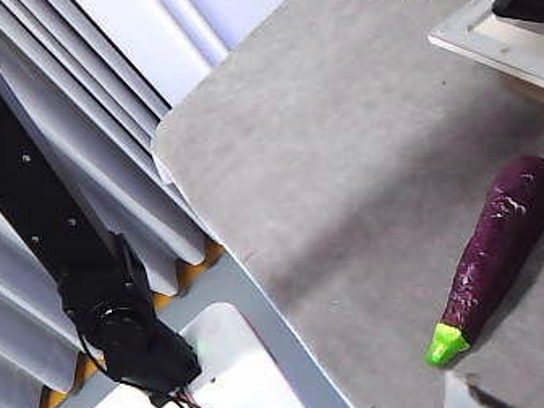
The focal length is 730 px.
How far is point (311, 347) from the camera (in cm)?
59.0
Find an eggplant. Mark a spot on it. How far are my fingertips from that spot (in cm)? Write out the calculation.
Where the fingertips would meet: pixel (211, 398), depth ~ 13.4 cm
Eggplant: pixel (520, 196), depth ~ 51.0 cm
Ahead = object depth - fingertip depth = 51.0 - 13.4 = 37.6 cm
Right of the fingertips ~ 21.5 cm
Down from the fingertips ~ -6.9 cm
Distance = sqrt(ahead**2 + right**2 + down**2) = sqrt(37.6**2 + 21.5**2 + (-6.9)**2) = 43.9 cm
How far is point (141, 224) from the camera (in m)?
1.824
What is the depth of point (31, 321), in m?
1.855
